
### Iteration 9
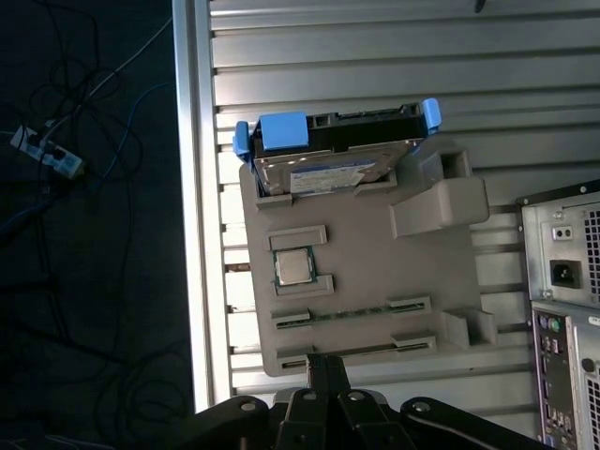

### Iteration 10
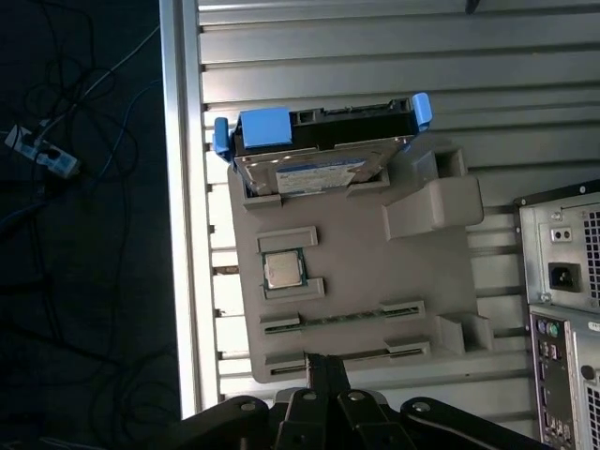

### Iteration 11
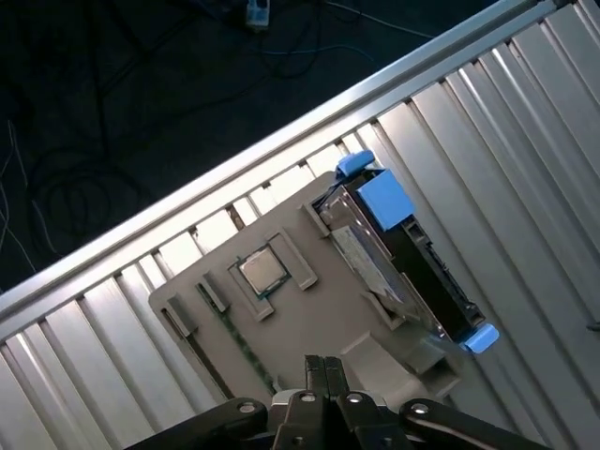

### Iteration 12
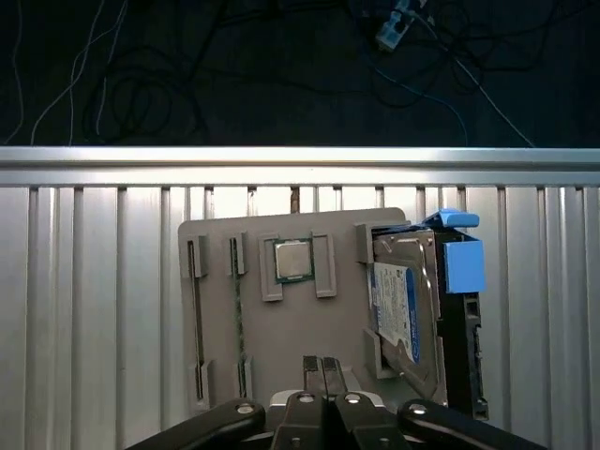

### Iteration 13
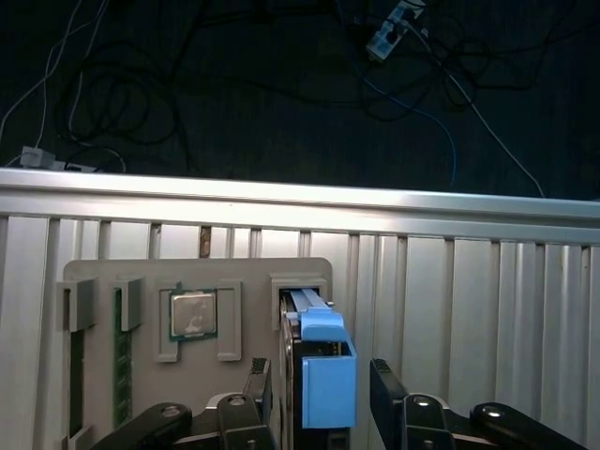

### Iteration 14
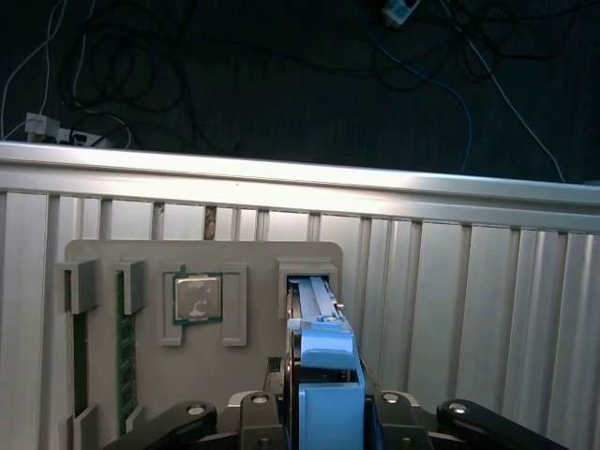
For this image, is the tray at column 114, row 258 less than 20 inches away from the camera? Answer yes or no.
Yes.
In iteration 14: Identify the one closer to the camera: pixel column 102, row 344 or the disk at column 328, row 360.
The disk at column 328, row 360, I think.
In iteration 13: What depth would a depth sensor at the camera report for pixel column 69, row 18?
Looks like 44.3 inches.
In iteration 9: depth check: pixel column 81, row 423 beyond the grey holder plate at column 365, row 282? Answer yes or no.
Yes.
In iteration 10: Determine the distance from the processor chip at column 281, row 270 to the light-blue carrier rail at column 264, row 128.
~6.5 inches
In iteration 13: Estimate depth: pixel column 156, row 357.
10.7 inches, roughly.
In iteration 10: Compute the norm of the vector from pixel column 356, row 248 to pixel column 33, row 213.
Straight line: 41.6 inches.
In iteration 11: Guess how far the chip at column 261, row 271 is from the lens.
Estimated at 12.8 inches.
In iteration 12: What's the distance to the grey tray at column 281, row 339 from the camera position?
Approximately 13.0 inches.
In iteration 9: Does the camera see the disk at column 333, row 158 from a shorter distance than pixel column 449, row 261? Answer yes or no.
Yes.
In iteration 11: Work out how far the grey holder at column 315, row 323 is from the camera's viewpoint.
Looks like 13.1 inches.
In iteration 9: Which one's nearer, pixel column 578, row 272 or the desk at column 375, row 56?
Looks like pixel column 578, row 272.
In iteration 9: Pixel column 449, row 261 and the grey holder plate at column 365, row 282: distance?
Around 3.3 inches, point to point.
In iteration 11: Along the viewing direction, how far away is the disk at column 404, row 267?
Looks like 7.5 inches.
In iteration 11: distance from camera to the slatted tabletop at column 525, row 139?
Around 14.0 inches.
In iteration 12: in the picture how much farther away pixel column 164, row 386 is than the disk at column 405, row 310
Approximately 3.8 inches.
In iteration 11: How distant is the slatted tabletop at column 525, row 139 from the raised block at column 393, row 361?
Straight line: 10.2 inches.
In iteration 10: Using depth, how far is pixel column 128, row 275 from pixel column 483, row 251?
~41.7 inches
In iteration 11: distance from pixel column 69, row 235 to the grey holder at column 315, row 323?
That's roughly 42.5 inches.
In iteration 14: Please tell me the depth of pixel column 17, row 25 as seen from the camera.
Depth: 42.4 inches.
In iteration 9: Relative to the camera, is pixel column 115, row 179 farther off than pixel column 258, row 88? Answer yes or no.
Yes.
